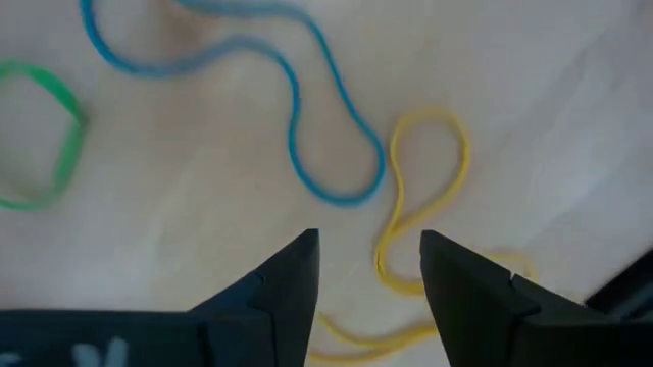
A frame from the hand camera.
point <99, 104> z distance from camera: 13cm
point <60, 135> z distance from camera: 14cm
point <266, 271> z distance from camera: 7cm
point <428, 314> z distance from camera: 16cm
